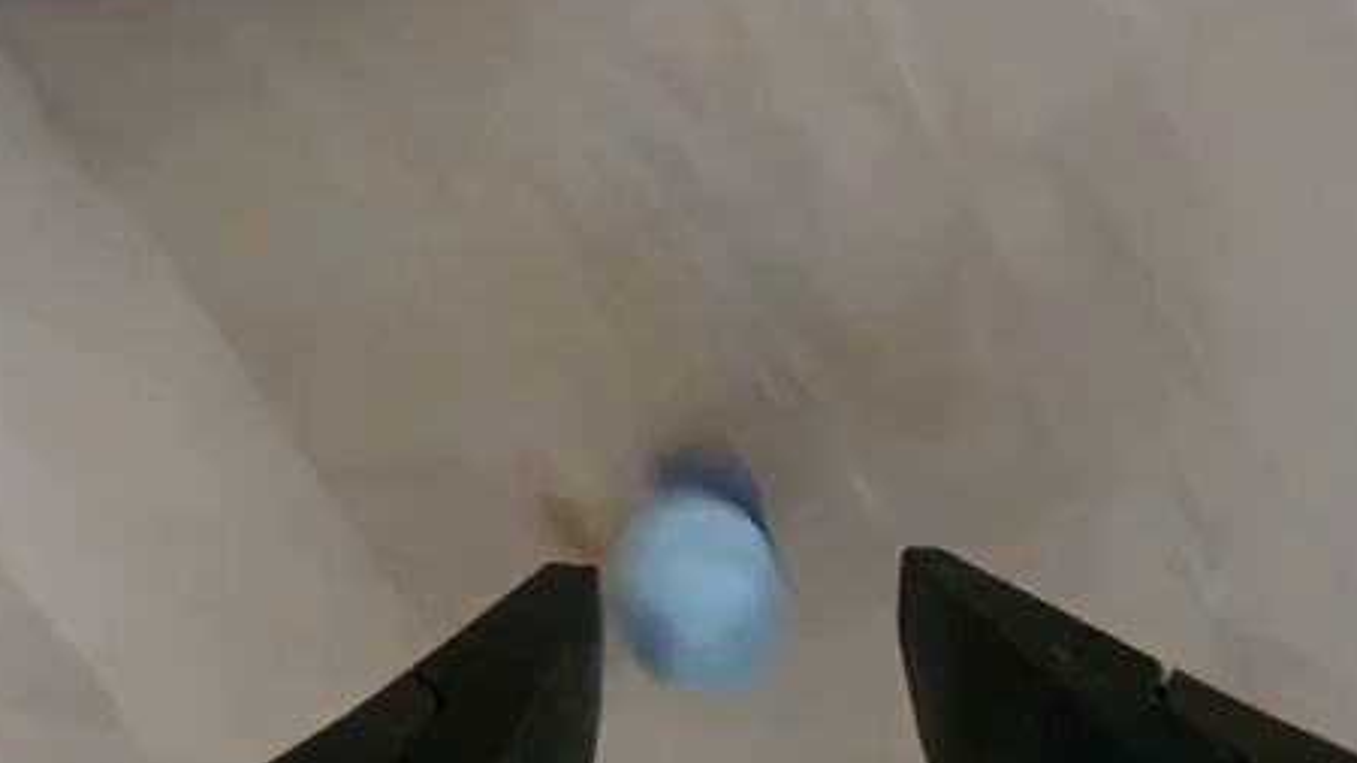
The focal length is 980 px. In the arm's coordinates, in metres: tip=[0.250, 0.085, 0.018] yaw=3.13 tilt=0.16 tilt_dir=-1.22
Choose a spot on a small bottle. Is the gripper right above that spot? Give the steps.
Small bottle: at (692, 577)
Going straight down, the gripper lands at: (752, 556)
Offset right in the picture ≈ -0.007 m
Offset up in the picture ≈ -0.002 m
Picture right, in the arm's axes = (cos(yaw), sin(yaw)) = (cos(3.13), sin(3.13)) = (-1.000, 0.012)
Picture up, in the arm's axes = (-sin(yaw), cos(yaw)) = (-0.012, -1.000)
Move = offset right × picture right + offset up × picture up = -0.007 × (-1.000, 0.012) + (-0.002) × (-0.012, -1.000) = (0.007, 0.002) m
Goal = tip + move = (0.250, 0.085) + (0.007, 0.002) = (0.257, 0.087) m
Length of the move = √(0.007² + 0.002²) = 0.007 m
Lined up (within 0.02 m)? 0.007 < 0.02, so yes
